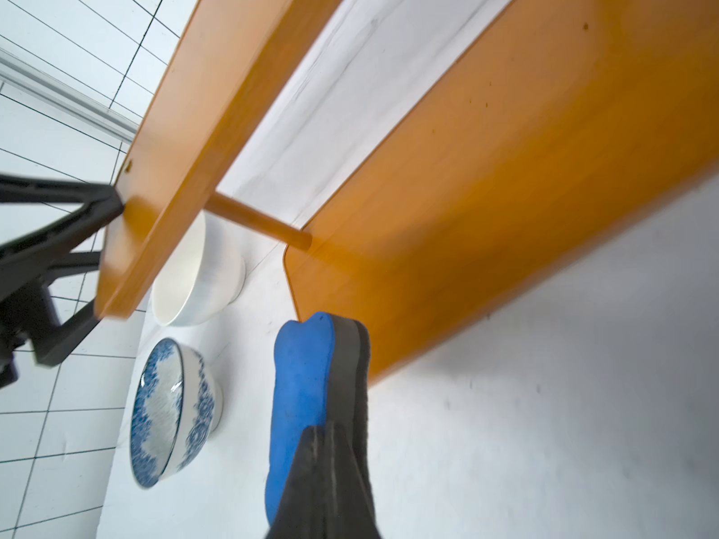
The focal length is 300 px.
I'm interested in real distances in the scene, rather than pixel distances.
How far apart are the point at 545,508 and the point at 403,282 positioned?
11.4 centimetres

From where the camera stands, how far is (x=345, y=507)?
0.205 ft

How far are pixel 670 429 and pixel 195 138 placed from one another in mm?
189

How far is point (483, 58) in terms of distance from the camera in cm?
20.0

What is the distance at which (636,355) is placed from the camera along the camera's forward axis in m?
0.131

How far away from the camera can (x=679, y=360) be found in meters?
0.124

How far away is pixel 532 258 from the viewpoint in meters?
0.153

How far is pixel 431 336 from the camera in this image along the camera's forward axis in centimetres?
17.6

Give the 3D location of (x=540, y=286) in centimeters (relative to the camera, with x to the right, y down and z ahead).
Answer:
(8.5, 0.8, 15.5)

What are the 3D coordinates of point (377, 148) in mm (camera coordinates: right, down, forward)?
(12, -89, 240)

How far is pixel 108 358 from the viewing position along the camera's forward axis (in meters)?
0.487

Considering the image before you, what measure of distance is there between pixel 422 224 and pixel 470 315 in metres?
0.059

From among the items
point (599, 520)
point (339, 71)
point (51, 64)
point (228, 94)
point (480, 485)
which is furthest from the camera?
point (51, 64)

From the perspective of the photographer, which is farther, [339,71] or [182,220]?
[339,71]

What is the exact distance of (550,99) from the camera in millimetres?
165

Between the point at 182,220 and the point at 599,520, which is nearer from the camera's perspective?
the point at 182,220

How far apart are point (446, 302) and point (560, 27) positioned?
0.148m

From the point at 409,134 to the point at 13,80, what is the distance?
643mm

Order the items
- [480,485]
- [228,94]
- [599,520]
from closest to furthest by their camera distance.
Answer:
[228,94], [599,520], [480,485]

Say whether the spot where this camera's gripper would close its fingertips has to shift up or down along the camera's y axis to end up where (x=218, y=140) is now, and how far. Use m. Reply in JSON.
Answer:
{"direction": "up", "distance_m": 0.087}

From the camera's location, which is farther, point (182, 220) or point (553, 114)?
point (553, 114)

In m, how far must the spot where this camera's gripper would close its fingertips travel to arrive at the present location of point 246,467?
0.206

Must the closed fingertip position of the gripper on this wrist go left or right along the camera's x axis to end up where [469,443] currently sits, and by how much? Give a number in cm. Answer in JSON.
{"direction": "right", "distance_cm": 6.4}

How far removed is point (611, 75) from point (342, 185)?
16.6 centimetres

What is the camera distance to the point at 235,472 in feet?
0.832

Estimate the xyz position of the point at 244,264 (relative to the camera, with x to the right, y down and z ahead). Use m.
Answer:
(-0.129, -0.005, 0.323)

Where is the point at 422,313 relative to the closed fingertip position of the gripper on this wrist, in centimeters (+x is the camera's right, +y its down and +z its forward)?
(4.6, -2.7, 8.6)
